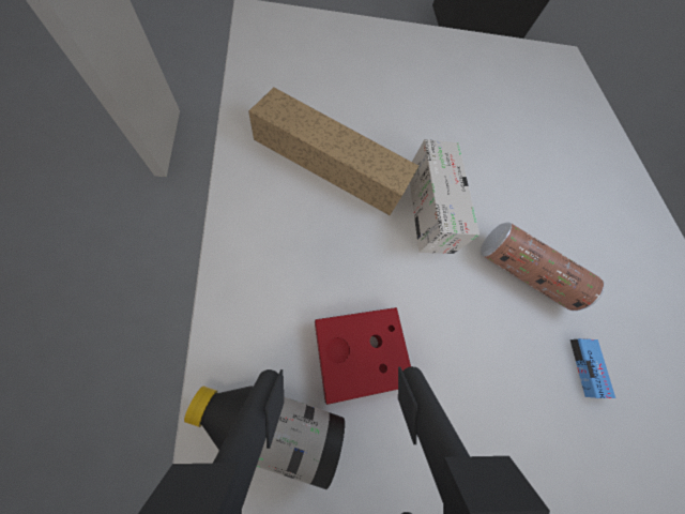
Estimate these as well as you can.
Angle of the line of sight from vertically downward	23 degrees
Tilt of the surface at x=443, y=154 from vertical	90 degrees
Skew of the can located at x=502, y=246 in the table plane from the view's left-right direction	33 degrees
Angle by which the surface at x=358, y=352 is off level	0 degrees
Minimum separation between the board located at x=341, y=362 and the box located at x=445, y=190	8.8 cm
